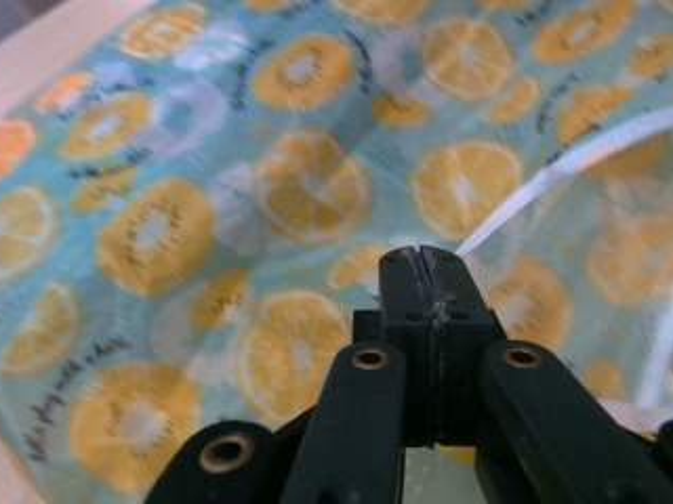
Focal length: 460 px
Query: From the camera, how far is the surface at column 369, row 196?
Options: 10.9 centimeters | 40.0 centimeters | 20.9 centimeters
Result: 20.9 centimeters
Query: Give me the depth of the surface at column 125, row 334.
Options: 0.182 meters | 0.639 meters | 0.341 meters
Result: 0.182 meters
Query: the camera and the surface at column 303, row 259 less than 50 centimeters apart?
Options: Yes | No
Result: Yes
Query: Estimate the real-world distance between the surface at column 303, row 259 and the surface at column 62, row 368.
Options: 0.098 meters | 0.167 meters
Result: 0.098 meters
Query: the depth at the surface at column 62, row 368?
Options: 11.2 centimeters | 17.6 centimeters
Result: 17.6 centimeters
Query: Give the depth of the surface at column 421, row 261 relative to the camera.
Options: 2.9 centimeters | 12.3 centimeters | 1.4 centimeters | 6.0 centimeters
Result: 12.3 centimeters
